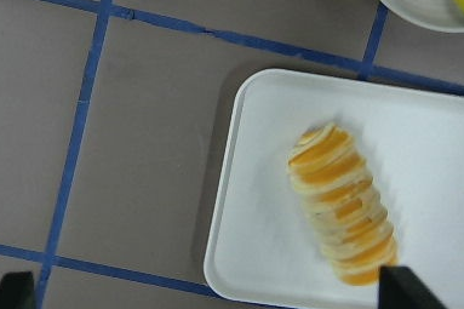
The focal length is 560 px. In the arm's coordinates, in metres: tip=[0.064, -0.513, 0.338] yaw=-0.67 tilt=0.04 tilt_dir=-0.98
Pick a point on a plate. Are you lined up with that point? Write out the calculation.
Plate: pixel (456, 162)
Where the gripper would land: (162, 96)
Error right in the image ≈ 0.268 m
Error up in the image ≈ -0.070 m
Image right, in the arm's axes = (cos(yaw), sin(yaw)) = (cos(-0.67), sin(-0.67)) = (0.784, -0.621)
Image up, in the arm's axes = (-sin(yaw), cos(yaw)) = (0.621, 0.784)
Move = error right × image right + error up × image up = 0.268 × (0.784, -0.621) + (-0.070) × (0.621, 0.784) = (0.167, -0.221) m
Target = tip + move = (0.064, -0.513) + (0.167, -0.221) = (0.231, -0.734) m
Distance to move = √(0.167² + (-0.221)²) = 0.277 m
Lined up (within 0.02 m)? 0.277 ≥ 0.02, so no
